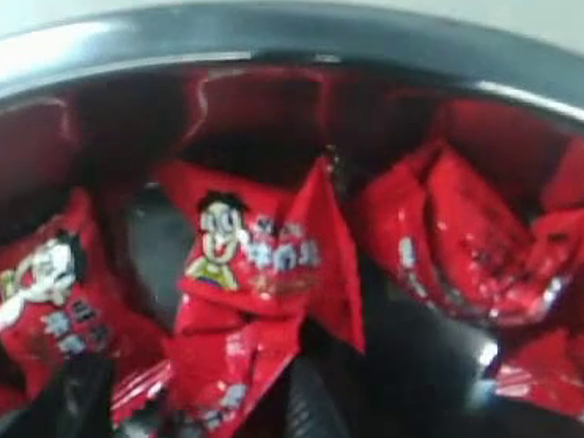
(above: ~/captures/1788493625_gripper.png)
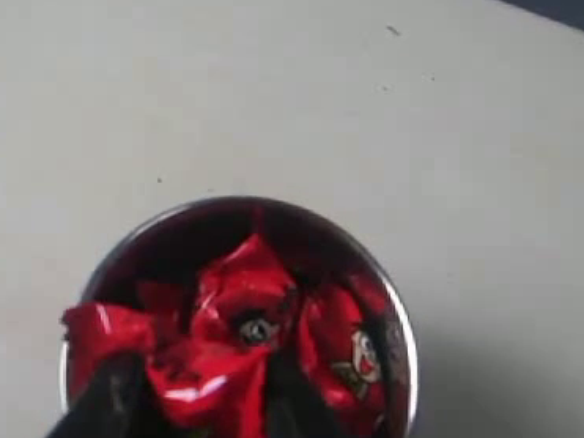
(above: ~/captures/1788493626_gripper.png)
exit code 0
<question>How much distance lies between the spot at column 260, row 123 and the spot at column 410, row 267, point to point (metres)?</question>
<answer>I get 0.06 m.</answer>
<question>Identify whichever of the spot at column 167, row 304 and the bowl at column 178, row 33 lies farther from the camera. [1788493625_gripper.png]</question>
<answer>The farther one is the spot at column 167, row 304.</answer>
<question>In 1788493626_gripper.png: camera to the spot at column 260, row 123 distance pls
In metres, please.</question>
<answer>Looks like 0.24 m.</answer>
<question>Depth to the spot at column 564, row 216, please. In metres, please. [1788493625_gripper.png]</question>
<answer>The camera is 0.11 m from the spot at column 564, row 216.</answer>
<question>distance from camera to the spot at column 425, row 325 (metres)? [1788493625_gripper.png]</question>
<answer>The depth is 0.13 m.</answer>
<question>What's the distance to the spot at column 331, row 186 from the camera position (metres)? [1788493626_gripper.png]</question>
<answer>Its depth is about 0.24 m.</answer>
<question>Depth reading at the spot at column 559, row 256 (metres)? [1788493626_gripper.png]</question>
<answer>Roughly 0.23 m.</answer>
